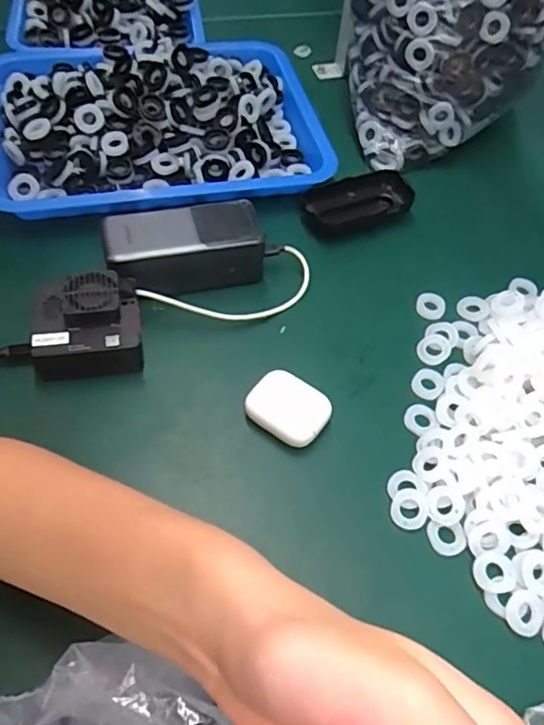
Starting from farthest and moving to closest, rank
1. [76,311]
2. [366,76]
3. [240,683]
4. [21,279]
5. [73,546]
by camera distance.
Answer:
[366,76] > [21,279] > [76,311] > [73,546] > [240,683]

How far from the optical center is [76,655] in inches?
9.64

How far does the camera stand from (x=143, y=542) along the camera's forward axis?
0.702 feet

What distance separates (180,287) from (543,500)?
322 millimetres

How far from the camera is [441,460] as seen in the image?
0.41 metres

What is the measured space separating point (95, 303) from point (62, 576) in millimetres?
224

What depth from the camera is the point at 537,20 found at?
55.2 cm

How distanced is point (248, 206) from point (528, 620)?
1.214 feet

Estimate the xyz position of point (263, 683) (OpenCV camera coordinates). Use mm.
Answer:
(-2, 87, 154)

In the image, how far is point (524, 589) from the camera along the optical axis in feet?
1.19

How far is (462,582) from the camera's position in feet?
1.22

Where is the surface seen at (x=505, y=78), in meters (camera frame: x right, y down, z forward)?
(0.237, -0.287, 0.588)

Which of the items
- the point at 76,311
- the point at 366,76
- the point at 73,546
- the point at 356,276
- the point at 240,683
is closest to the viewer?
the point at 240,683

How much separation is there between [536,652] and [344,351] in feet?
0.82

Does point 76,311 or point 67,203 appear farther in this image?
point 67,203

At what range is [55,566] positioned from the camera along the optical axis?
24.7cm

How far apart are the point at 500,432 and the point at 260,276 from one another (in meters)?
0.23

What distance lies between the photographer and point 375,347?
48.0cm

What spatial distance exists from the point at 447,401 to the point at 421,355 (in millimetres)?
50

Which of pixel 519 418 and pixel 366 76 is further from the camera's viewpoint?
pixel 366 76

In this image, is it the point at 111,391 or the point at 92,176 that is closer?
the point at 111,391

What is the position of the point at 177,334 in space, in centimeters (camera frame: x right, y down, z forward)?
(-7.5, -2.2, 45.9)

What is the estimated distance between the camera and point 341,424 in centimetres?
43.3
